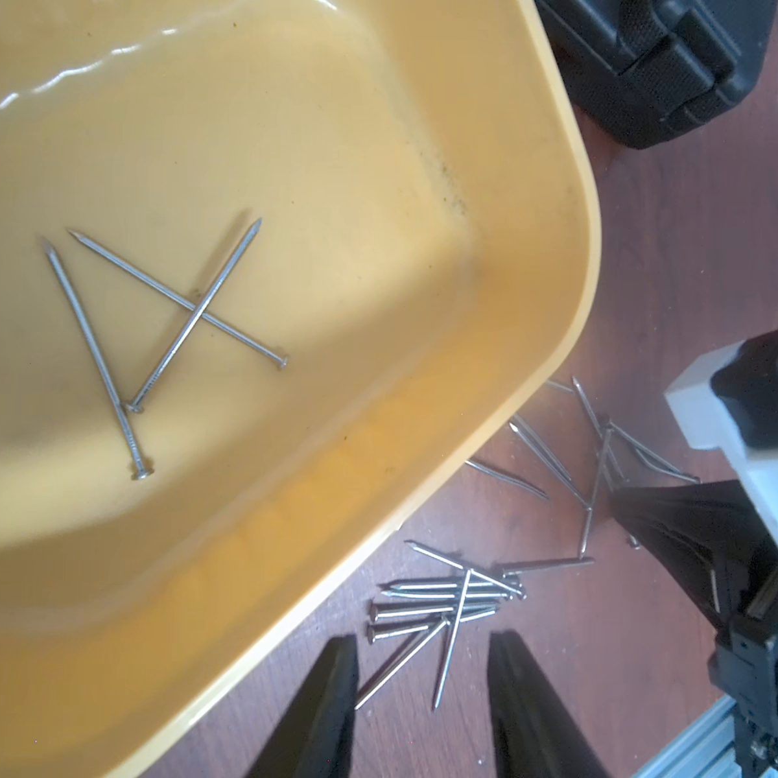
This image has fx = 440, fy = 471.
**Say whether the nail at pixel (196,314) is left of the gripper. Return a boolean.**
True

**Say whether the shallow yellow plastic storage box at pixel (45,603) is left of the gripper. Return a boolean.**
True

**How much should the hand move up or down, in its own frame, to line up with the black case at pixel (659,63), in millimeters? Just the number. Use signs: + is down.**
-123

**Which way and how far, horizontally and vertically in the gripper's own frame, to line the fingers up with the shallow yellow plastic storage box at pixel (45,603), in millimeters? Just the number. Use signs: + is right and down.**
(-125, 32)

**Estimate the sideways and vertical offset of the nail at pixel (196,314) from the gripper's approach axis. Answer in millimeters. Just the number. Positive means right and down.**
(-81, -44)

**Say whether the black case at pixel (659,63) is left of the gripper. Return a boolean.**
False

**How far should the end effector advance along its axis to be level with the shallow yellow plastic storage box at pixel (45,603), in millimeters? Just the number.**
37

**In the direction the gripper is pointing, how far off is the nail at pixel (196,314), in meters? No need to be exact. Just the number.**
0.09

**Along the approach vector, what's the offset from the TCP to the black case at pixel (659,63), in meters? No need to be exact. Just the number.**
0.15

